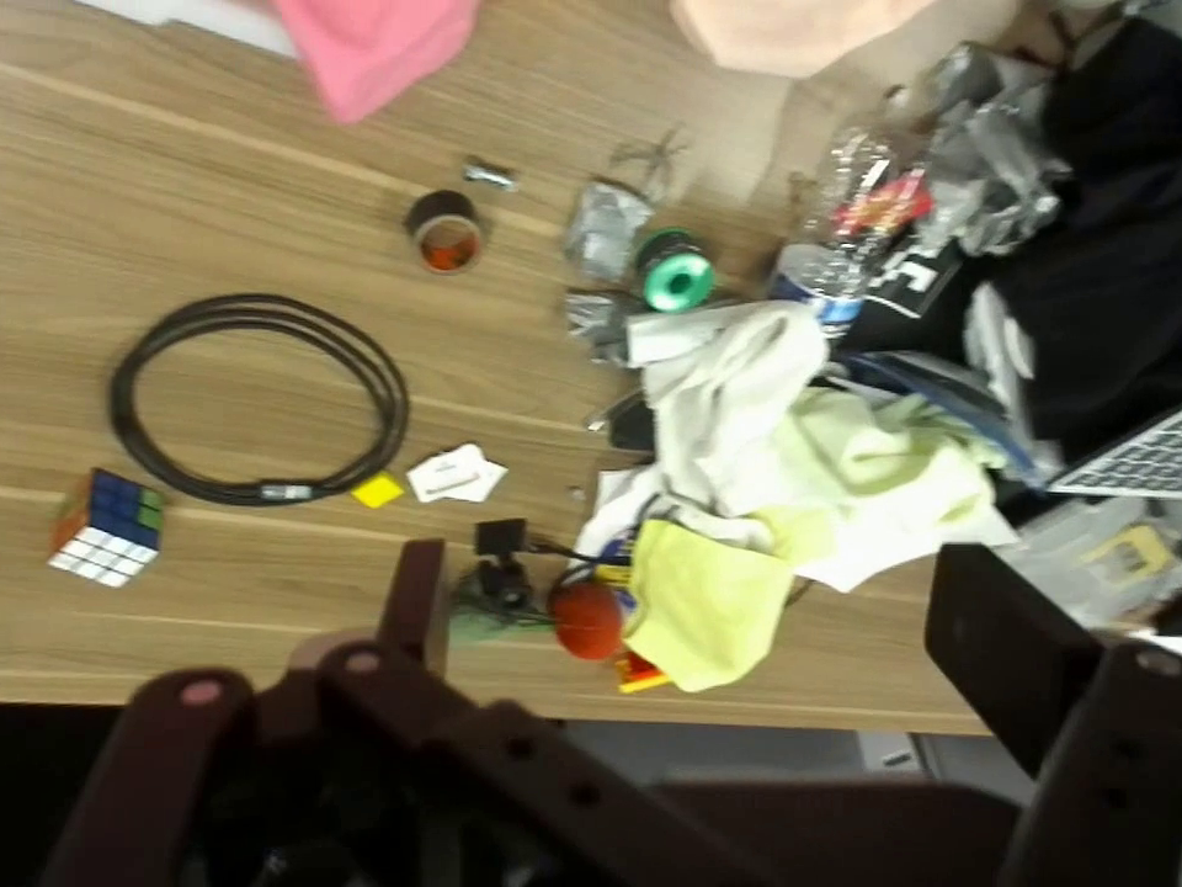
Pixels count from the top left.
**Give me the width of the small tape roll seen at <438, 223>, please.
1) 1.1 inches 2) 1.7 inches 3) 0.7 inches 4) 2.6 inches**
2)

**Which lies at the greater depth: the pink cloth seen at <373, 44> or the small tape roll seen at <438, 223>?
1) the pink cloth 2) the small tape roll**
2)

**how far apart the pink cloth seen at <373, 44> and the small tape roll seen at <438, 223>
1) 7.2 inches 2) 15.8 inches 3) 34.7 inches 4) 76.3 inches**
1)

